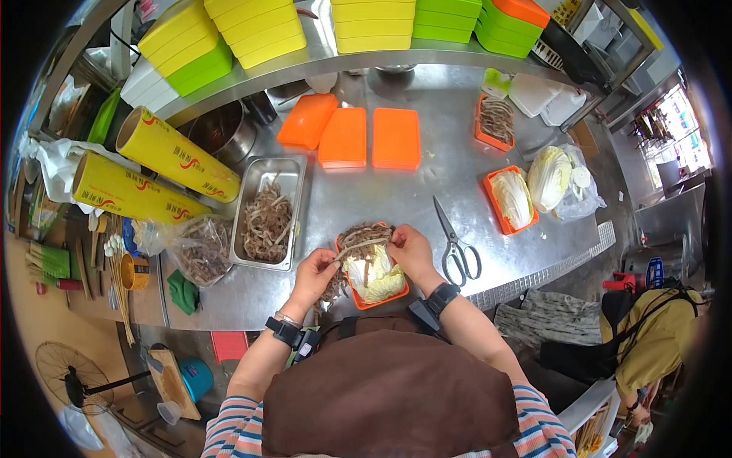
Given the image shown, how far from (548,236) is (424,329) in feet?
1.575

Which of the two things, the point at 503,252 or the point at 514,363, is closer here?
the point at 514,363

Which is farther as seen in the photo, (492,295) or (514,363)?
(492,295)

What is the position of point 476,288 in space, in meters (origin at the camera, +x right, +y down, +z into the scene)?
(0.275, 0.143, 0.502)

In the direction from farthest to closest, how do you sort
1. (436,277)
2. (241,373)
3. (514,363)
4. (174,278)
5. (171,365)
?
(171,365), (174,278), (436,277), (241,373), (514,363)

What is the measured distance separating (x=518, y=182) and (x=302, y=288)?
0.555m

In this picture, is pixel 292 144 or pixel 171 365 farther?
pixel 171 365

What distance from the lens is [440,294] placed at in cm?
38.2

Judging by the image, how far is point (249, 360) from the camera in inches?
12.19

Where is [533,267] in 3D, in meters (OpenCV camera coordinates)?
(0.474, 0.107, 0.517)

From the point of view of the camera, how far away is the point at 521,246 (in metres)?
0.524

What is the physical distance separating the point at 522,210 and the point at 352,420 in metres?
0.566

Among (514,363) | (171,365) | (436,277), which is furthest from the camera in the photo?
(171,365)

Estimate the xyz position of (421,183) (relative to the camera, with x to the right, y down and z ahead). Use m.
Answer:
(0.146, -0.112, 0.557)

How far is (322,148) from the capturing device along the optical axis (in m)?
0.535

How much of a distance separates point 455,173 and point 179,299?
80.6 centimetres

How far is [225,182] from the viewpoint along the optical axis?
0.484m

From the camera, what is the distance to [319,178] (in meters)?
0.571

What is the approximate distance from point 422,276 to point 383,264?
0.302 ft

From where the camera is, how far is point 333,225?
1.779ft

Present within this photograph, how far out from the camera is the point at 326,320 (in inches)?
20.07

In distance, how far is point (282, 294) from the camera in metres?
0.517

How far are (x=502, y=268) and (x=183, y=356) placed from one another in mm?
1769
